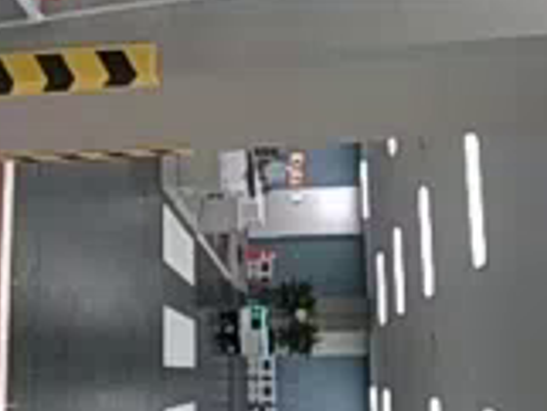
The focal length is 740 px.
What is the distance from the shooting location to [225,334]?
1137.0 centimetres

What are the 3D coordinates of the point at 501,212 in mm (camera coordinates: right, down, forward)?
(1674, 63, 5865)

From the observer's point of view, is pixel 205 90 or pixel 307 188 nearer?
pixel 205 90

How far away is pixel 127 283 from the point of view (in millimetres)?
5229

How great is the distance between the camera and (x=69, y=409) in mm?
3723

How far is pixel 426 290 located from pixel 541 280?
412.2 cm

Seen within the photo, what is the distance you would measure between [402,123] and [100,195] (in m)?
2.483

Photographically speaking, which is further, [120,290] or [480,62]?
[120,290]

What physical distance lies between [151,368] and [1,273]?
3215 millimetres

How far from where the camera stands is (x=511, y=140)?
561.4 cm

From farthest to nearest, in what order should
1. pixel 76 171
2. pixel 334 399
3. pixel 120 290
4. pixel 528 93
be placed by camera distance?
pixel 334 399
pixel 120 290
pixel 76 171
pixel 528 93

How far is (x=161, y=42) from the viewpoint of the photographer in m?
2.142

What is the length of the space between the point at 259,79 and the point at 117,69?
0.422 meters

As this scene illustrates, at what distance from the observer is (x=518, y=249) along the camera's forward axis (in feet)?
17.941

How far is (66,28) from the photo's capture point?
2.164m

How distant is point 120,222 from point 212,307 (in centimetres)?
525.0

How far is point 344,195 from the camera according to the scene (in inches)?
577.04

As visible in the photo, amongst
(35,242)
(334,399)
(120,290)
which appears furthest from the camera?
(334,399)

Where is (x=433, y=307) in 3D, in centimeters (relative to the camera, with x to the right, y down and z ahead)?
(173.8, 115.0, 853.0)

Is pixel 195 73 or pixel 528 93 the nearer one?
pixel 195 73

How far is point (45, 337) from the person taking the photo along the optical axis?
341.0 cm

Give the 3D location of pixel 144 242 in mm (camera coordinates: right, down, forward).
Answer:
(-1050, 301, 5863)

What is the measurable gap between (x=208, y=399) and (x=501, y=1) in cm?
812.4
